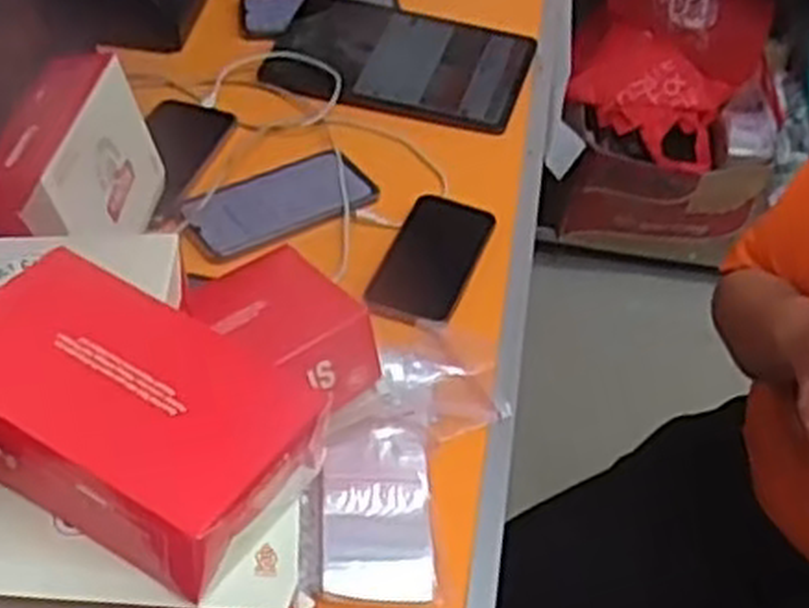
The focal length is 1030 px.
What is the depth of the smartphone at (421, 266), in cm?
87.6
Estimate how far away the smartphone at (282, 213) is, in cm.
90.2
